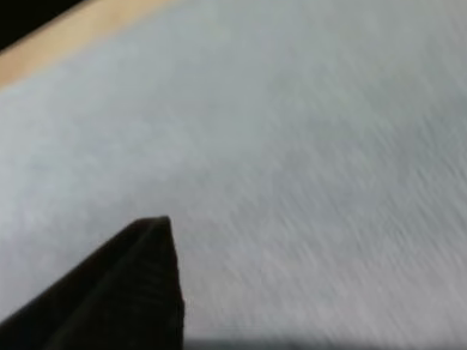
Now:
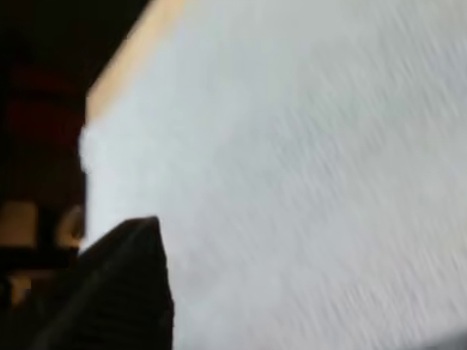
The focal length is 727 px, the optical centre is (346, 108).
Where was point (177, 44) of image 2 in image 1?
[121, 49]
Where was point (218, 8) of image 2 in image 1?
[186, 30]
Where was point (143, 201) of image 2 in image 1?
[22, 203]
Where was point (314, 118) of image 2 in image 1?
[281, 185]
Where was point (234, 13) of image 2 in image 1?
[206, 41]
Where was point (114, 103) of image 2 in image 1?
[14, 83]
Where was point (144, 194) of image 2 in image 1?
[26, 196]
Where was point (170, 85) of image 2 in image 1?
[98, 89]
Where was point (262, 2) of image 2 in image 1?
[246, 43]
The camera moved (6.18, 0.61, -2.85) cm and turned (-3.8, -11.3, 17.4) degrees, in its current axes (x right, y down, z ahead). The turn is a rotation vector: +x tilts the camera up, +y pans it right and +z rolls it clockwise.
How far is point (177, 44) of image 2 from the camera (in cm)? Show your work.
Match in image 1: (121, 49)
Lens distortion: small
Corrected for the turn = (121, 49) rotated by (3.8, 11.3, -17.4) degrees = (254, 51)
Parallax in x = 254 - 177 = 77 px
Pixels from centre = 254 - 346 = -92 px
Depth = (focal length * move right - pixels from centre * move ahead) / parallax = (727 * 6.18 - (-92) * (-2.85)) / 77 = (4492.86 - 262.2) / 77 = 4230.66 / 77 = 54.9 cm
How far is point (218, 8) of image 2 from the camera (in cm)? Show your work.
Match in image 1: (186, 30)
Lens distortion: small
Corrected for the turn = (186, 30) rotated by (3.8, 11.3, -17.4) degrees = (306, 13)
Parallax in x = 306 - 218 = 88 px
Pixels from centre = 306 - 346 = -40 px
Depth = (focal length * move right - pixels from centre * move ahead) / parallax = (727 * 6.18 - (-40) * (-2.85)) / 88 = (4492.86 - 114) / 88 = 4378.86 / 88 = 49.8 cm
